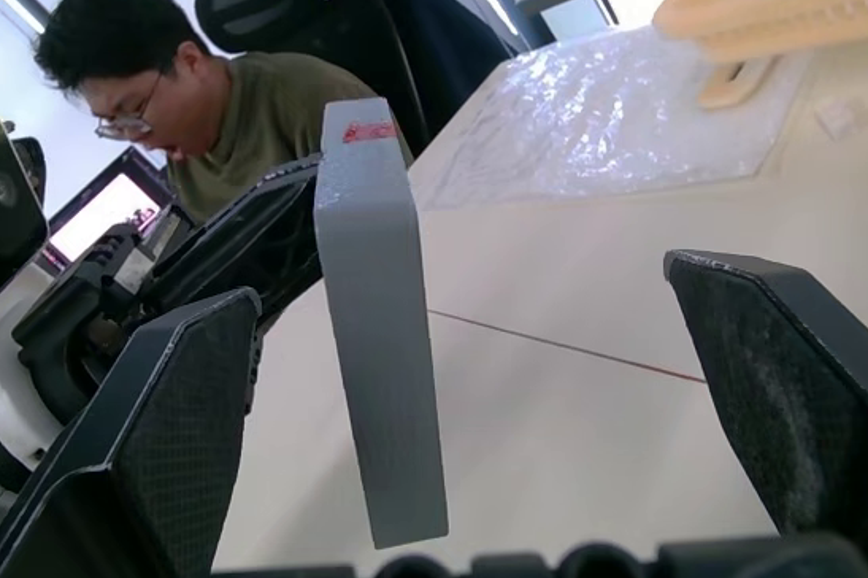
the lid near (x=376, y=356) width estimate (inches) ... 0.6
